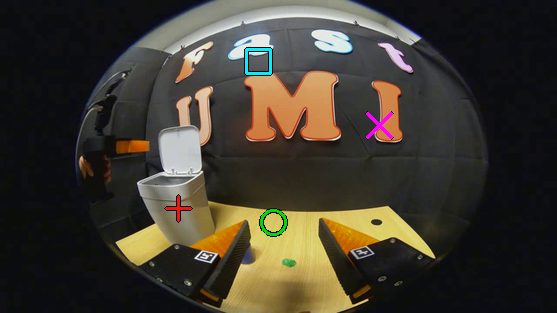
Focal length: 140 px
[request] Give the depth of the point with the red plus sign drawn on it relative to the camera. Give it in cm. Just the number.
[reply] 27.4
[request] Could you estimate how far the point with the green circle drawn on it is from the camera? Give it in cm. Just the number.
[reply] 52.0
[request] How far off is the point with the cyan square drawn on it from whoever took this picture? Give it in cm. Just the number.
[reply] 44.8
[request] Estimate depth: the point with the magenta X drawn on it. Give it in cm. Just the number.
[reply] 41.5
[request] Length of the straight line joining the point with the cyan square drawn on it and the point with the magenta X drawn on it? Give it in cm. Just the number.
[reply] 58.1
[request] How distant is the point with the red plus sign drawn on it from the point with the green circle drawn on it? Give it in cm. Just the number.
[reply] 37.5
